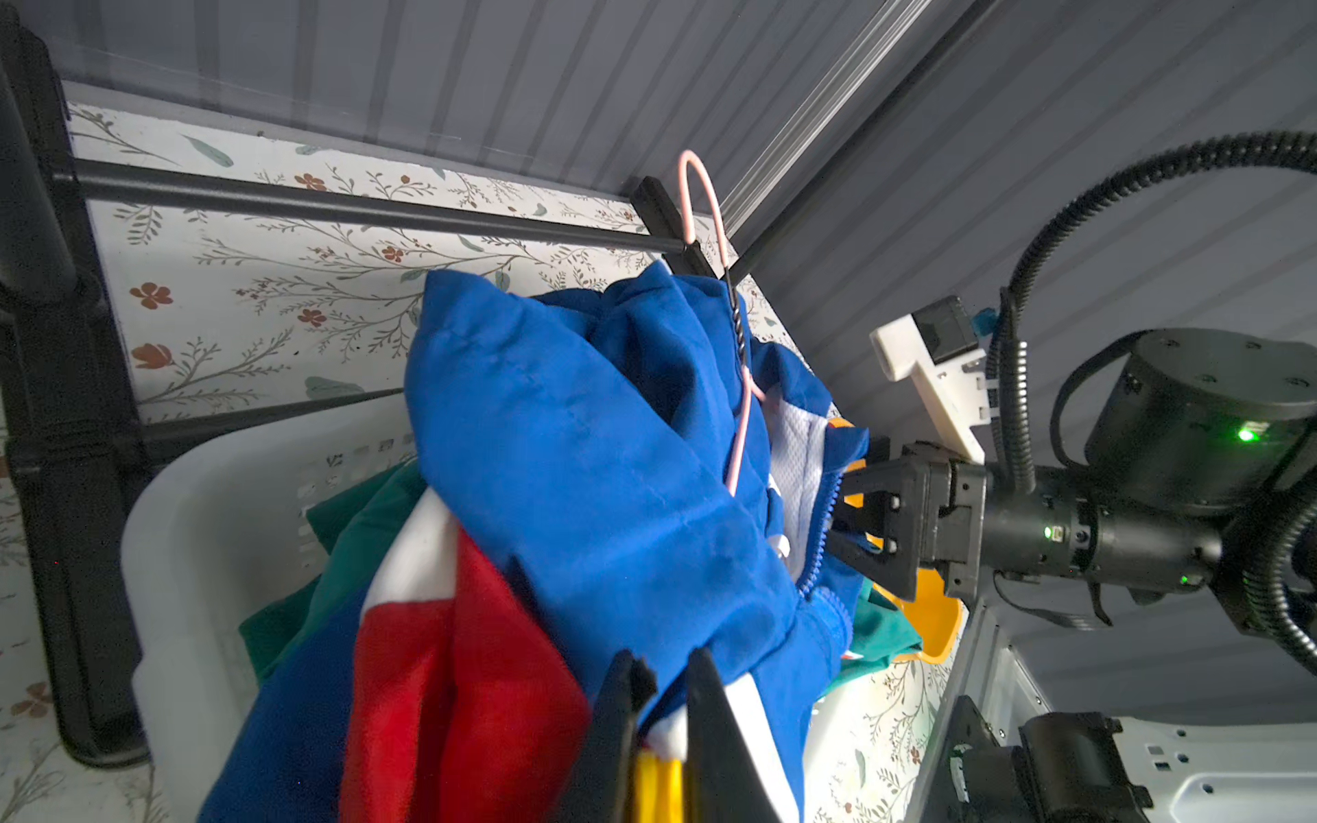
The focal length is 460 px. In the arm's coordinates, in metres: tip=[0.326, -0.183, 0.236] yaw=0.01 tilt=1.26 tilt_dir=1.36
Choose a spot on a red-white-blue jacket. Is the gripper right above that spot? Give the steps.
Red-white-blue jacket: pixel (571, 442)
Spot straight below the gripper: (411, 772)
Gap right in the picture ≈ -0.021 m, ignoring height (the point only appears right of the landing spot because of the viewpoint)
Gap up in the picture ≈ 0.054 m
Picture right, in the arm's axes = (cos(yaw), sin(yaw)) = (cos(0.01), sin(0.01)) = (1.000, 0.010)
Picture up, in the arm's axes = (-sin(yaw), cos(yaw)) = (-0.010, 1.000)
Move = gap right × picture right + gap up × picture up = -0.021 × (1.000, 0.010) + 0.054 × (-0.010, 1.000) = (-0.022, 0.054) m
Goal = tip + move = (0.326, -0.183) + (-0.022, 0.054) = (0.304, -0.129) m
Distance to move = √((-0.022)² + 0.054²) = 0.058 m
Lined up (within 0.02 m)? 0.058 ≥ 0.02, so no
